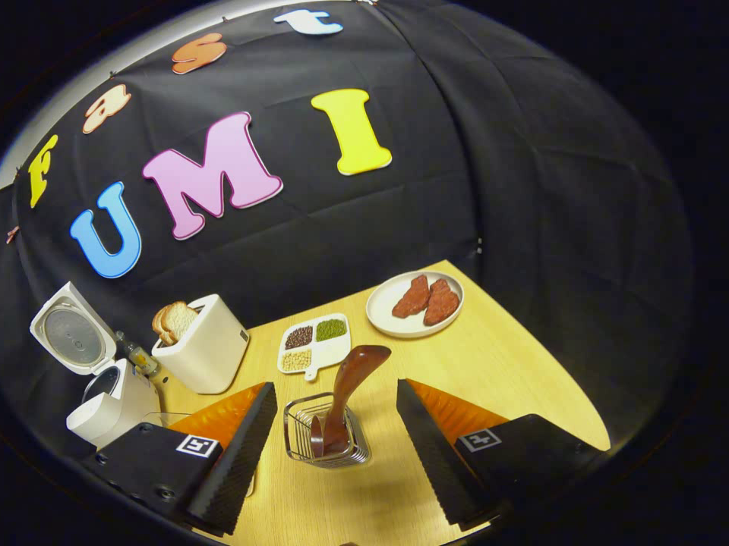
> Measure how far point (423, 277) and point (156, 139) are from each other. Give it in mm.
847 millimetres
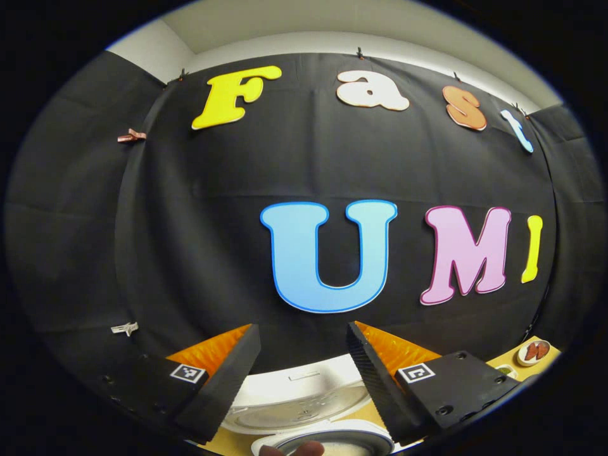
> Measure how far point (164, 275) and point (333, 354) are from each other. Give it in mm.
569 millimetres
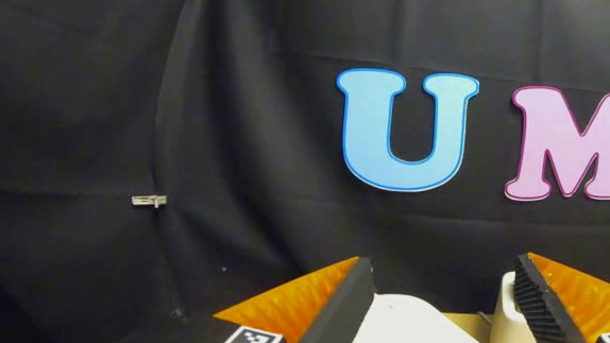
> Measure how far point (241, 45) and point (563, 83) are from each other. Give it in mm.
845 millimetres
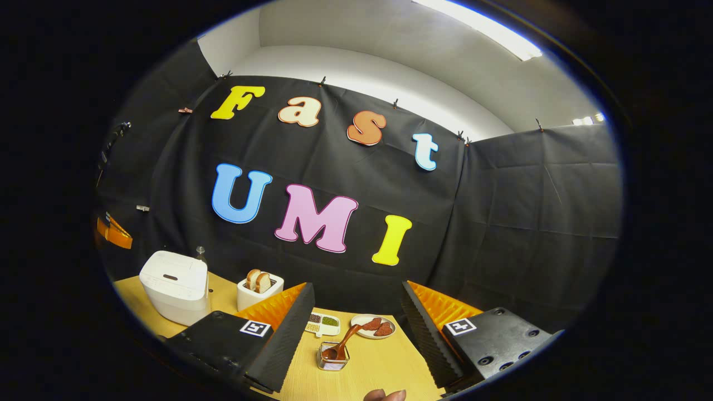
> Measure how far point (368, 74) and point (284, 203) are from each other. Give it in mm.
1261 millimetres
